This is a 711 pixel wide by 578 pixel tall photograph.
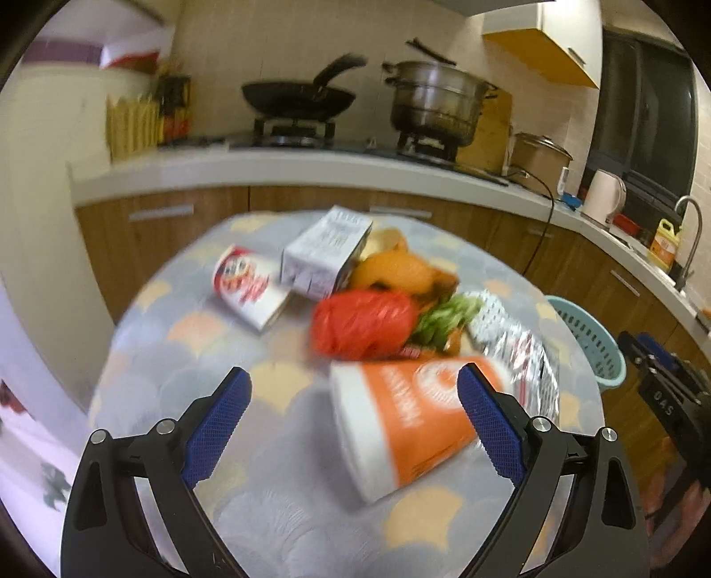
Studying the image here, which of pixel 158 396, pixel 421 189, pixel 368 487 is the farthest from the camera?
pixel 421 189

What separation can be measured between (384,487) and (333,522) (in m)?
0.043

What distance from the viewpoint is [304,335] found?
0.245 meters

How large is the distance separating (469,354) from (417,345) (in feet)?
0.221

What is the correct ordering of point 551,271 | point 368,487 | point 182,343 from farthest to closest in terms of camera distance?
1. point 551,271
2. point 182,343
3. point 368,487

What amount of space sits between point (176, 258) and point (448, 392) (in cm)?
34.2

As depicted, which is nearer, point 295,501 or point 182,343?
point 295,501

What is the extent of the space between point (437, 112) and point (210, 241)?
0.674 meters

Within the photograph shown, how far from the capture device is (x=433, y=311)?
251mm

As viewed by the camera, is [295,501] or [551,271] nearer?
[295,501]

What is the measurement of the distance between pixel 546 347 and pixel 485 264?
0.734 feet

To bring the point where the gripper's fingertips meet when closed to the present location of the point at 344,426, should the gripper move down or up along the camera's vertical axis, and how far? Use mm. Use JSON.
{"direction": "down", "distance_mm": 37}

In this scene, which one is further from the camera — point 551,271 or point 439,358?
point 551,271

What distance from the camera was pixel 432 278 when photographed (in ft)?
0.788

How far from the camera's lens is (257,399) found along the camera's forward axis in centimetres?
18.5

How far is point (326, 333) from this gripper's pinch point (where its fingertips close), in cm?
8.0

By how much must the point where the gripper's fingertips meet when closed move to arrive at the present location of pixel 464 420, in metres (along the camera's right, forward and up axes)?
(0.066, 0.014, -0.041)

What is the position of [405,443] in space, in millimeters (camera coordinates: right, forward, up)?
(27, 130, -80)

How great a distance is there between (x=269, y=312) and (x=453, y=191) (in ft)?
1.577

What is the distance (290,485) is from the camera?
0.455 ft

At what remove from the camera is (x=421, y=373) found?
0.164 m

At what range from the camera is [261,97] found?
49.7 cm

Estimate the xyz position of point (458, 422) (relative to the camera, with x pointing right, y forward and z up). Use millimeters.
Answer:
(62, 143, -76)

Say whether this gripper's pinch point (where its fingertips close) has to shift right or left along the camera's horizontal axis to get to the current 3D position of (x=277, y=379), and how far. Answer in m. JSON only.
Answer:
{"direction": "left", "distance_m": 0.061}

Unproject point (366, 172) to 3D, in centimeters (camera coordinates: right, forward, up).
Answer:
(2.1, 46.5, 22.4)

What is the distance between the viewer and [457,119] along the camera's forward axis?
24.77 inches

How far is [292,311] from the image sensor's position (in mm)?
267
